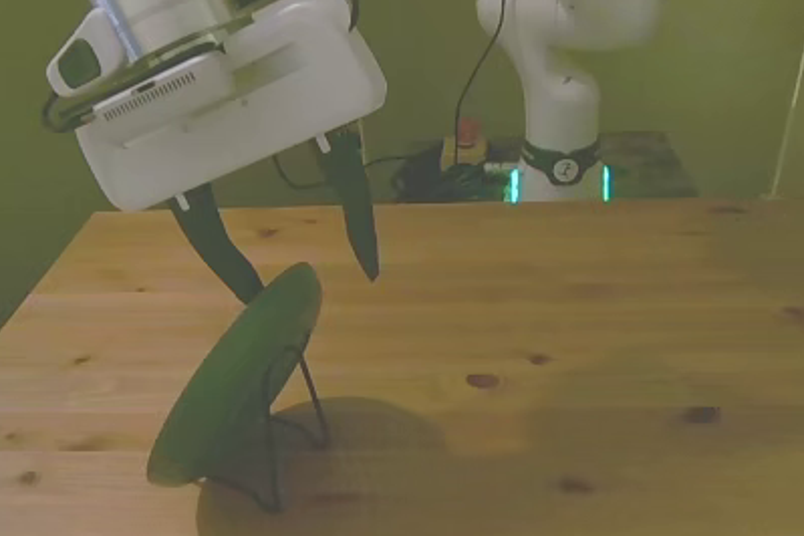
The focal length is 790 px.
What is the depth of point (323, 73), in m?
0.456
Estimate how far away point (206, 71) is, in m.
0.470
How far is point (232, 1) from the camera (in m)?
0.457
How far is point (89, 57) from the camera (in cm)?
46.3
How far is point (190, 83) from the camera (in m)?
0.477
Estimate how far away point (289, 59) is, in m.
0.459
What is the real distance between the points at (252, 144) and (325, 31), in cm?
8.5
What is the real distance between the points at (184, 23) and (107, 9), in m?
0.044
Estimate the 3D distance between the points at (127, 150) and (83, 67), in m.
0.057
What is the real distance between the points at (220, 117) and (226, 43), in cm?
4.5
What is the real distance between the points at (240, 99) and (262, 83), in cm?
1.8
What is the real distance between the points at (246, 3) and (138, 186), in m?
0.139
